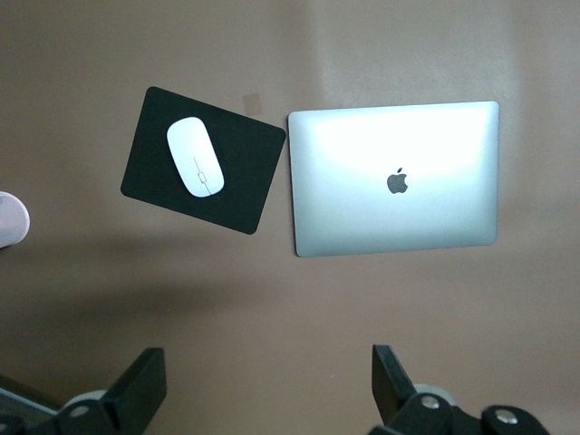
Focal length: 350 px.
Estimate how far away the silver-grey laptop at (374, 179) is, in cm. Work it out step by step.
Physical size ≈ 30.2 cm
Opposite edges: (292, 184), (497, 173)
Apparent size = √((497 - 292)² + (184 - 173)²) = 205 px
Distance = focal length × physical size / apparent size = 350 × 30.2 / 205 = 51.6 cm
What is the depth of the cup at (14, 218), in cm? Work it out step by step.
Physical size ≈ 6.8 cm
Opposite edges: (14, 197), (14, 244)
Apparent size = 244 - 197 = 47 px
Distance = focal length × physical size / apparent size = 350 × 6.8 / 47 = 50.6 cm
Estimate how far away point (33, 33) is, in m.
0.48
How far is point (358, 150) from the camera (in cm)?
50.4
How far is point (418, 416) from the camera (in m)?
0.10
